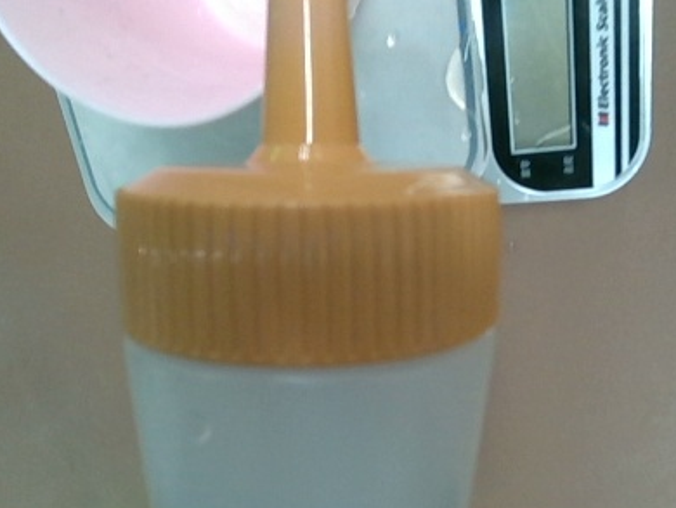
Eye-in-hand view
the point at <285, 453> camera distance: 8 cm
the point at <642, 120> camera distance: 22 cm
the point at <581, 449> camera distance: 29 cm
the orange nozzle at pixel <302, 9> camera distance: 17 cm
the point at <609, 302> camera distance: 26 cm
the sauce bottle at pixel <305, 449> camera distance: 8 cm
